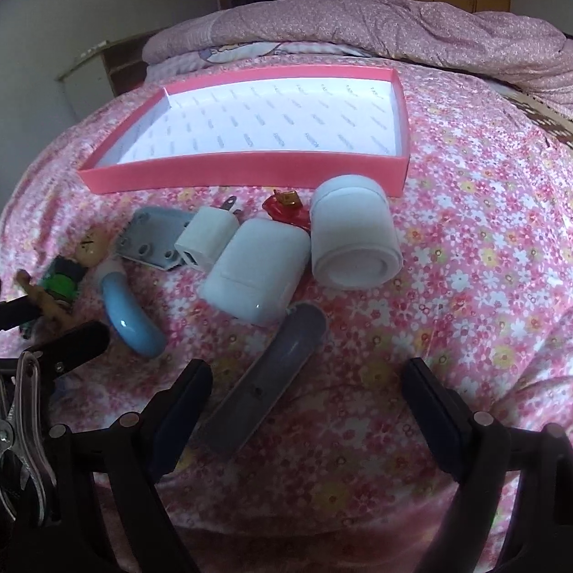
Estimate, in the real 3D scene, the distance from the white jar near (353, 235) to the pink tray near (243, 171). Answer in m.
about 0.096 m
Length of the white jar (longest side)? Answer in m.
about 0.056 m
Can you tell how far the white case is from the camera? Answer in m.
about 0.132 m
